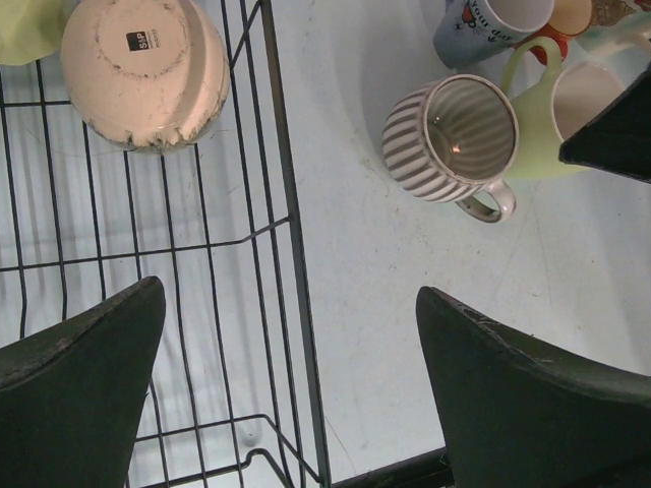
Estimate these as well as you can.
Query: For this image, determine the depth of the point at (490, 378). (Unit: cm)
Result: 9.7 centimeters
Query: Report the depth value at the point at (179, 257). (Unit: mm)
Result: 341 millimeters
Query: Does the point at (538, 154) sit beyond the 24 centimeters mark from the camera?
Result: yes
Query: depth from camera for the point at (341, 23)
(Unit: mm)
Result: 401 millimeters
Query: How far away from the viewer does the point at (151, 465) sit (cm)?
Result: 32.2 centimeters
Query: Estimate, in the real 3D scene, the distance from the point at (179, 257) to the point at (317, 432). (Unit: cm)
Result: 18.8 centimeters
